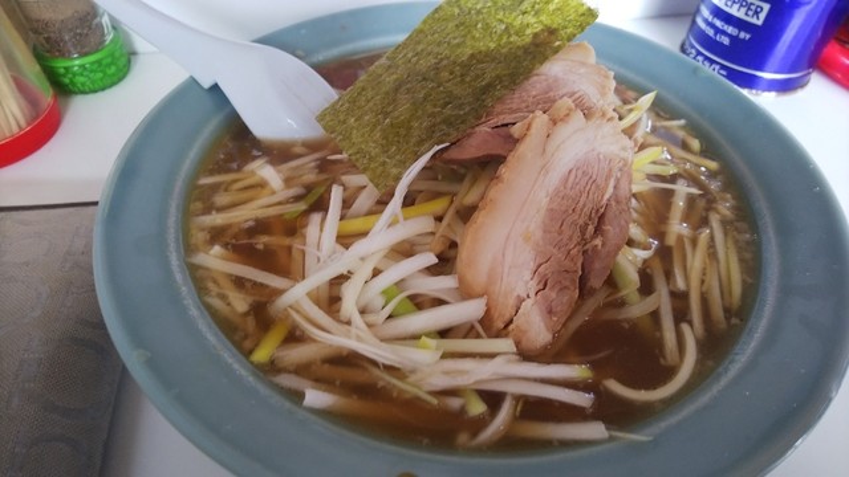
<question>To grasp the sliced pork chashu at x=548, y=223, what opening width is needed? In metres, please. Number only.</question>
<answer>0.048</answer>
<question>What's the span of the green bottle cap at x=88, y=68 along its longest direction? In metres, please. Number only.</question>
<answer>0.037</answer>
<question>I want to know how far the sliced pork chashu at x=548, y=223 is from the camera. In metres, please. Number only.</question>
<answer>0.348</answer>
<question>how far away is the sliced pork chashu at x=548, y=223 from the green bottle cap at x=88, y=68
In metres, please. Number only.</question>
<answer>0.236</answer>
